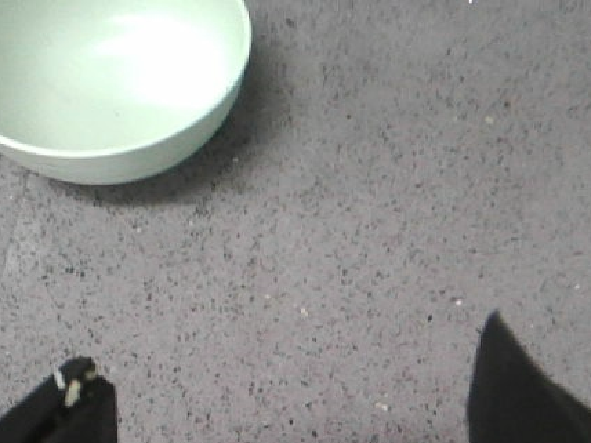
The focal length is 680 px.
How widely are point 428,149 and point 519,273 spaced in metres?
0.075

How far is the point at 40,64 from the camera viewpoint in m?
0.336

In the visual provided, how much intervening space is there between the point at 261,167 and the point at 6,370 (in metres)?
0.144

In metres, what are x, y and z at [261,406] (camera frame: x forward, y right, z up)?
(0.269, -0.013, -0.073)

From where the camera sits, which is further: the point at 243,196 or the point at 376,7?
the point at 376,7

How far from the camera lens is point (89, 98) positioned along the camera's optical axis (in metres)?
0.343

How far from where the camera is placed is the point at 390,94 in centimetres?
35.6

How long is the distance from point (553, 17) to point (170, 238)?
0.251 meters

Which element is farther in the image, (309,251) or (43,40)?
(43,40)

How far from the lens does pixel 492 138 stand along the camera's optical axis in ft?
1.126

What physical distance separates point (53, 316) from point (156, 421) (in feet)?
0.211

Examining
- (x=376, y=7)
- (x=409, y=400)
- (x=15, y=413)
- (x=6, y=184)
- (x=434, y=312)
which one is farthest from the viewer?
(x=376, y=7)

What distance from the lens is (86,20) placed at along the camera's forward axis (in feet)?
1.139

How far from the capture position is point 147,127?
1.107 feet

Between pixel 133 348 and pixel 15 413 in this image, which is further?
pixel 133 348

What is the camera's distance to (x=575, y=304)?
0.977 ft

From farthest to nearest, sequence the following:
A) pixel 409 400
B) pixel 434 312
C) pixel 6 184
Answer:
pixel 6 184
pixel 434 312
pixel 409 400

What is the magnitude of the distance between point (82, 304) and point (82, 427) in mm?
198

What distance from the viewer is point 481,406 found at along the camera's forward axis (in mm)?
108

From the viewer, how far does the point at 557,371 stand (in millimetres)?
282

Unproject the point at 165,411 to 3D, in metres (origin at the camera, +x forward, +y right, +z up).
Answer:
(0.266, -0.051, -0.074)

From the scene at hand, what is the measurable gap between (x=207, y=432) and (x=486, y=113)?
8.25 inches

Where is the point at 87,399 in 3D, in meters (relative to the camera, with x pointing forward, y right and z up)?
(0.100, -0.031, -0.026)
